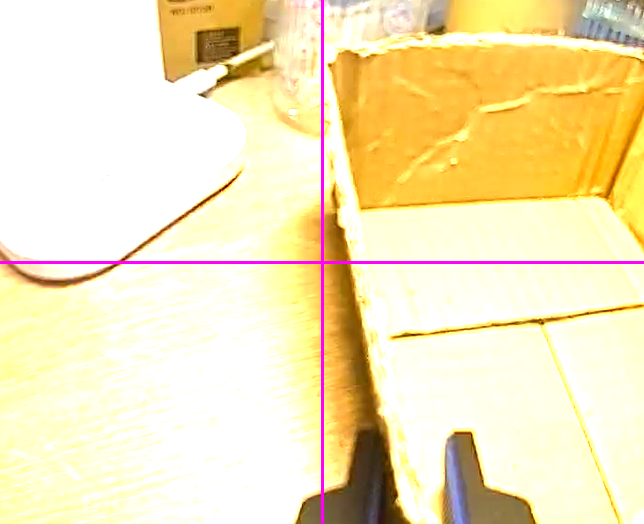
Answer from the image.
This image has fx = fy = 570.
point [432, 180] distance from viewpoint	7.6 inches
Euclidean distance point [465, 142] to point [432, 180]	0.7 inches
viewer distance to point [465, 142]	7.2 inches
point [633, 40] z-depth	9.4 inches
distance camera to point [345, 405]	5.8 inches
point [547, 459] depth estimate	5.2 inches
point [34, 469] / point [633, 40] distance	11.9 inches
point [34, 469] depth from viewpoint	5.0 inches
